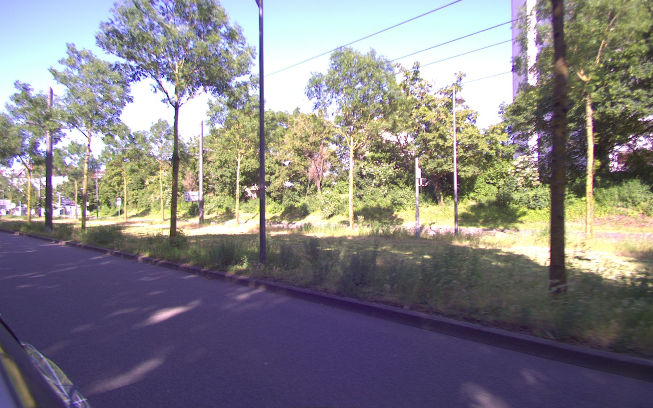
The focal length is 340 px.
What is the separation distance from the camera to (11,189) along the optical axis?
62.2m

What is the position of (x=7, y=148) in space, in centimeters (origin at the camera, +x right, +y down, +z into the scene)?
(-1972, -333, 2131)

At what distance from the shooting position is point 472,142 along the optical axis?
21.6m

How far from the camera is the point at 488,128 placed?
25832mm

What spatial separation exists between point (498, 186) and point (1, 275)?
27.0 metres

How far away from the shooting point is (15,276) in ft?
25.3

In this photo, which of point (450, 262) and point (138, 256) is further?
point (138, 256)

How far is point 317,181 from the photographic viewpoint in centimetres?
3461

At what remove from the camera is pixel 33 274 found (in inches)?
313

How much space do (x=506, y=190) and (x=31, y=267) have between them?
24.5 m

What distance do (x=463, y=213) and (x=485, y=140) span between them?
509cm

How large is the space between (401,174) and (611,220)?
15.0 m

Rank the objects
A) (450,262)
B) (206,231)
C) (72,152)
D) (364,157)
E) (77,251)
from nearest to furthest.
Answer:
(450,262), (77,251), (206,231), (364,157), (72,152)

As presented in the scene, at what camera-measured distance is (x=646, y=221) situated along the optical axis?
17487 mm

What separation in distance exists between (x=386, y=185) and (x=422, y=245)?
65.6 ft

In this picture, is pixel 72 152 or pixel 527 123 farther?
pixel 72 152

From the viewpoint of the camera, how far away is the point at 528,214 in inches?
843

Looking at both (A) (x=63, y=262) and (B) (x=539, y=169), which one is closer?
(A) (x=63, y=262)

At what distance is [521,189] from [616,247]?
45.1 ft

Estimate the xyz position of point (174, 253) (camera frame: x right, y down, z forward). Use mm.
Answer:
(-3753, 1257, 8679)

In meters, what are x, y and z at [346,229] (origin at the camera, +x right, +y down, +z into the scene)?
(1.29, 1.33, 17.44)

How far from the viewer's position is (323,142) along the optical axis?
33.6 metres

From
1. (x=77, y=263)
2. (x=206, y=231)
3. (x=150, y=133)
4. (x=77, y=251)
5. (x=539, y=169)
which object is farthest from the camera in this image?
(x=150, y=133)
